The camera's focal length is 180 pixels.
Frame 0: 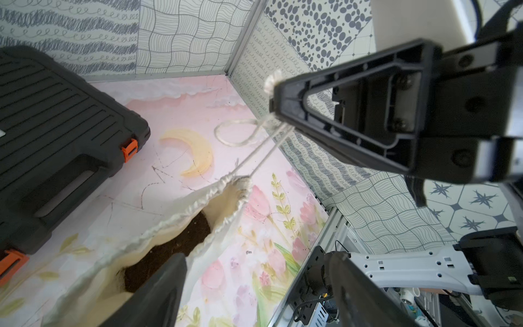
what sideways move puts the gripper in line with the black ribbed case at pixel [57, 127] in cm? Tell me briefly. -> 35.6 cm left to line up with the black ribbed case at pixel [57, 127].
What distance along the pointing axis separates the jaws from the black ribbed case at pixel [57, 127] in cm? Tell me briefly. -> Around 25.0 cm forward.
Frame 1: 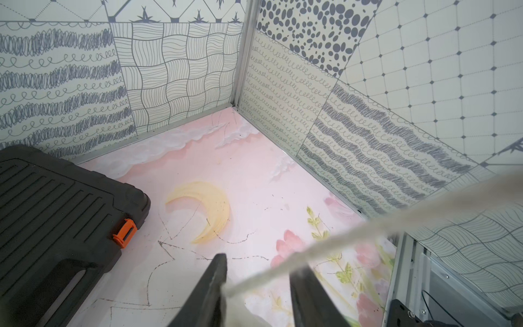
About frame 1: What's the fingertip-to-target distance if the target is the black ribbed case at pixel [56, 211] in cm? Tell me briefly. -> About 38.3 cm straight-line.
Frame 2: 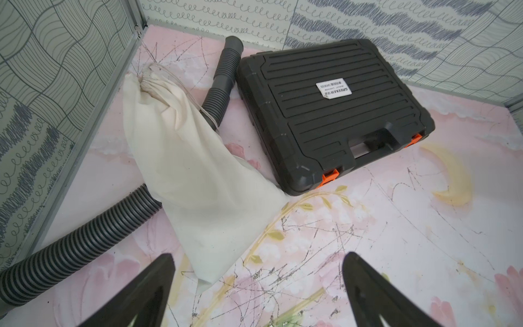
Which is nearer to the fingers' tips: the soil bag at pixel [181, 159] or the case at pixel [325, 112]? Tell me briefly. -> The soil bag is the nearer one.
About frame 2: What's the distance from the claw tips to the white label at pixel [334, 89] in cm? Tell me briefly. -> My estimate: 36.9 cm.
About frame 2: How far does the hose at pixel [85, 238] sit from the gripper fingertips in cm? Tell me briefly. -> Roughly 27.3 cm.
